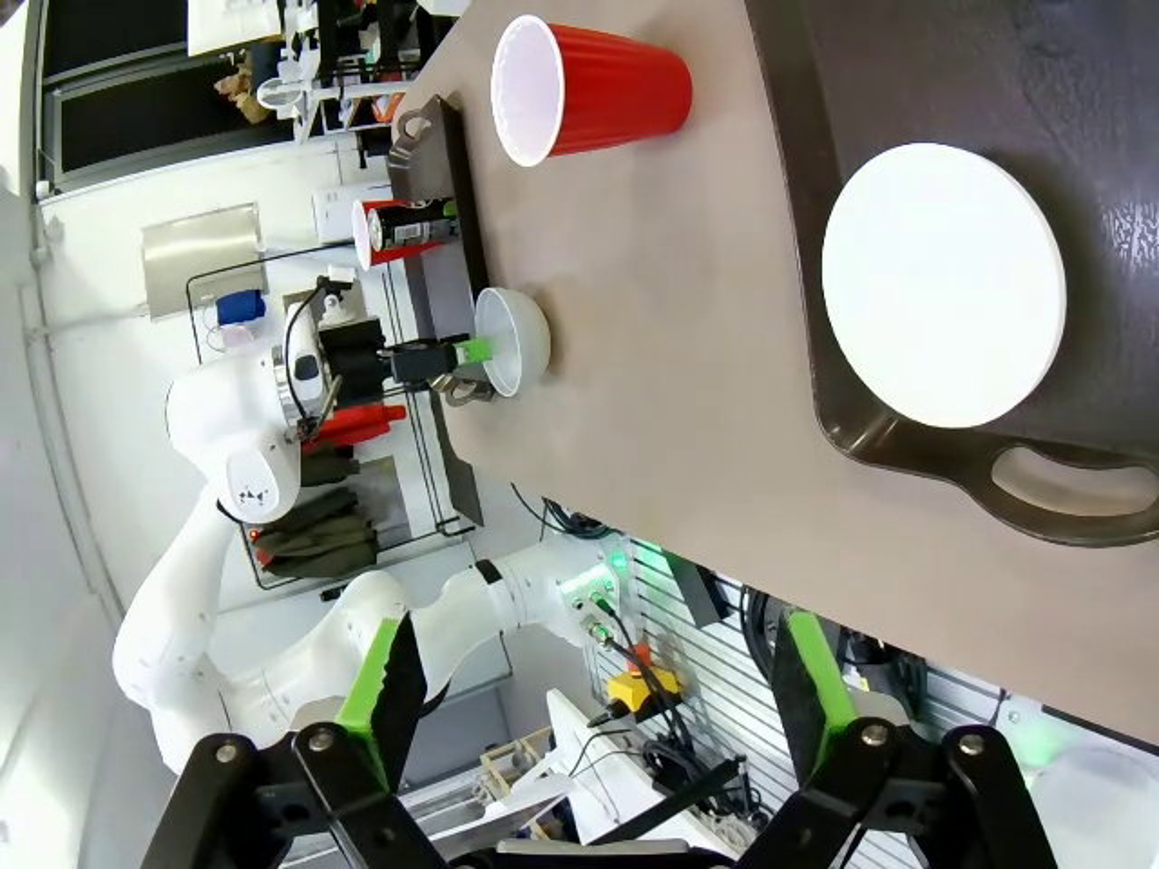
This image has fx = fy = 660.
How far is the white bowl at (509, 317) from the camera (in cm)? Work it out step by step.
Actual size ≈ 10.7 cm
Edge pixels: (512, 290), (512, 395)
Apparent size = 395 - 290 = 105 px
Depth = focal length · actual size / apparent size = 660 · 10.7 / 105 = 67.3 cm
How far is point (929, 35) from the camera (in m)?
0.230
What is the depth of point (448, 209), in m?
0.729
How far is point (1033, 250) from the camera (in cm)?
18.4
